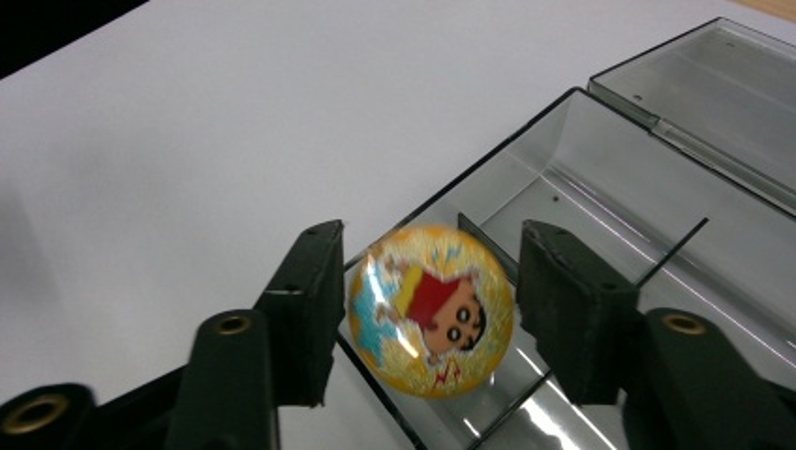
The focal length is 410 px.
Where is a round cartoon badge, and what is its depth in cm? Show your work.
Position in the image: (428, 293)
Opposite edges: (430, 225), (430, 396)
Size in the image = 396 - 225 = 171 px
Actual size ≈ 3.7 cm
Distance from the camera = focal length · actual size / size in the image = 410 · 3.7 / 171 = 8.9 cm
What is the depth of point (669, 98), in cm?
19.1
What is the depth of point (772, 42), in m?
0.200
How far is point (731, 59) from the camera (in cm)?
19.9
